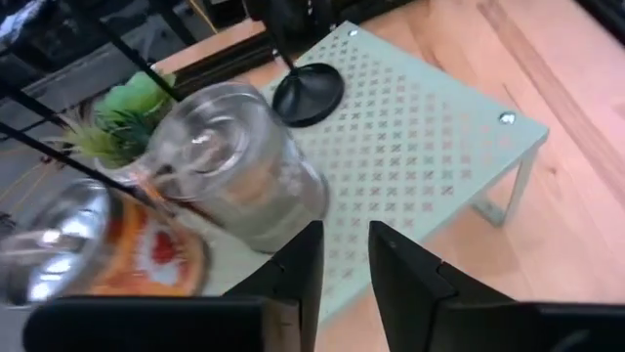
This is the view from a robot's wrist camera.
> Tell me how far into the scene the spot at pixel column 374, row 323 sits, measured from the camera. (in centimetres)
30.0 centimetres.
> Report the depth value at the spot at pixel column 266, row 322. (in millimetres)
35 millimetres.
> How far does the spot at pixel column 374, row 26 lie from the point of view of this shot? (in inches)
20.1 inches.
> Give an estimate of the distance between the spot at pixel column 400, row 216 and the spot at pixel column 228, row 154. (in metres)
0.112 metres.
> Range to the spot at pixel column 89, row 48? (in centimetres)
317.0 centimetres.
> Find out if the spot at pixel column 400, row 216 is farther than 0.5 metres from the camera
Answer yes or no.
No.
